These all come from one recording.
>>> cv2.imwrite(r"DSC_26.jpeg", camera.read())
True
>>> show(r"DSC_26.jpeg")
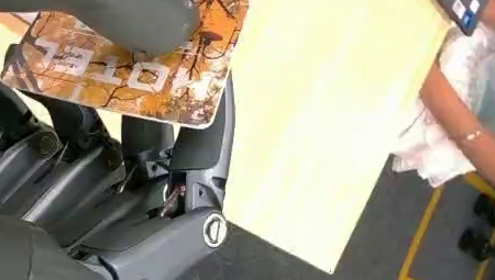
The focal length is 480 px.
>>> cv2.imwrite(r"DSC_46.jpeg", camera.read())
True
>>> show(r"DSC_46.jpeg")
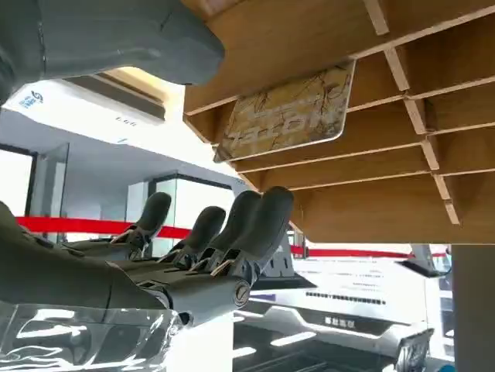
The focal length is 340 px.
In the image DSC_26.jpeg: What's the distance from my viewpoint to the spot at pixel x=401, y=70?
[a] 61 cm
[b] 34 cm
a
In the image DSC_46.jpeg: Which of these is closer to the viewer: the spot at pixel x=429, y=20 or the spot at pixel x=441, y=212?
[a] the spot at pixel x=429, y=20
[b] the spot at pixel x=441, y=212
a
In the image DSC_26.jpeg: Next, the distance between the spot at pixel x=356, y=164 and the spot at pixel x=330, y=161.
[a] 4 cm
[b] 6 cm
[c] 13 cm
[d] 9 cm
a
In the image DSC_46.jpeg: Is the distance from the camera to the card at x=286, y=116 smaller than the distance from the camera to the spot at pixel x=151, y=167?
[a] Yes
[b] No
a
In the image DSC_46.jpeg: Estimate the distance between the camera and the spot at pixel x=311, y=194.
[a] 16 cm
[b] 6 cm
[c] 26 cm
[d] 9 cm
c
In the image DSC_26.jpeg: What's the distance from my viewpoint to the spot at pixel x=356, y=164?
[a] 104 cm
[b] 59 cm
b
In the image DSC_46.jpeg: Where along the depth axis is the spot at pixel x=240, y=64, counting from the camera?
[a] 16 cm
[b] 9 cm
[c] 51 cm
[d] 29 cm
a
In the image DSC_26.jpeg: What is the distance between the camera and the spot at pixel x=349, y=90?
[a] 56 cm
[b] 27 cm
a
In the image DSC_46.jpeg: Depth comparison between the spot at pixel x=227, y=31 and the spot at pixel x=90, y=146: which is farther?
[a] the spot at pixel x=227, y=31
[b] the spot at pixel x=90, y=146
b
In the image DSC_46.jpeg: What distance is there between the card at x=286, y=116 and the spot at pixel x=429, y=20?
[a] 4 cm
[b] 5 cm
b
